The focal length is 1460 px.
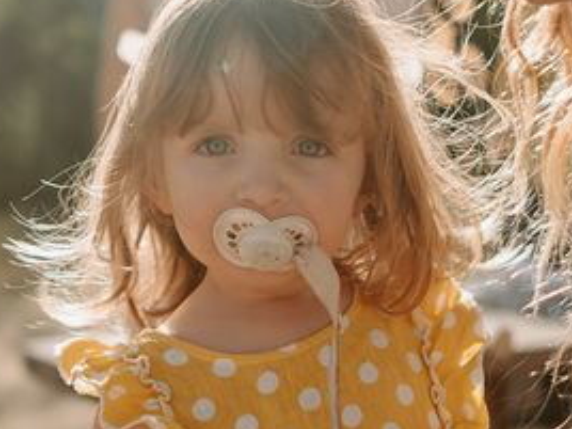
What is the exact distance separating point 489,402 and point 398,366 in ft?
1.96

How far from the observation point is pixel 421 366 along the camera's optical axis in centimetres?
163

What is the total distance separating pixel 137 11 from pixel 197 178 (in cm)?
254

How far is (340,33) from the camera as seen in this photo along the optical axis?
1.56 meters

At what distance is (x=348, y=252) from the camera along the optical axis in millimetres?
1652

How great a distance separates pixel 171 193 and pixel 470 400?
41cm

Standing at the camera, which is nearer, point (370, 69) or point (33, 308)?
point (370, 69)

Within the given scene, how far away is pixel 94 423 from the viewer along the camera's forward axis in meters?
1.50

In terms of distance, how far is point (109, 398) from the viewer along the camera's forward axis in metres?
1.47

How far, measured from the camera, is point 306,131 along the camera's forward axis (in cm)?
152

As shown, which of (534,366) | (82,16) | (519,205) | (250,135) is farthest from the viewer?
(82,16)

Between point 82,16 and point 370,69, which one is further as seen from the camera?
point 82,16

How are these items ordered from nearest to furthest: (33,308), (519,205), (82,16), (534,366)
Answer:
(519,205)
(534,366)
(33,308)
(82,16)

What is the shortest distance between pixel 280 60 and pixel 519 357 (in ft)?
6.25

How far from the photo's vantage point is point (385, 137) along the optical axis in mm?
1606

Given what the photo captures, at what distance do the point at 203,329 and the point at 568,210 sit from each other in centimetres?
49

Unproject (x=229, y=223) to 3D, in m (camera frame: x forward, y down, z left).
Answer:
(1.48, 0.01, 0.06)

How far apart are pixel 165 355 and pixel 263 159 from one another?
0.23 metres

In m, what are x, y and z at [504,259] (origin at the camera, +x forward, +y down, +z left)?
(1.76, 0.05, -0.26)

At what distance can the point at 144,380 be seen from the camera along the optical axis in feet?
4.91

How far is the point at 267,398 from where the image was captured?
1.53 m

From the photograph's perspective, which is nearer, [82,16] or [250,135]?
[250,135]

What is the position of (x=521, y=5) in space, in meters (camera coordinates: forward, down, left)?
(1.84, -0.26, -0.29)
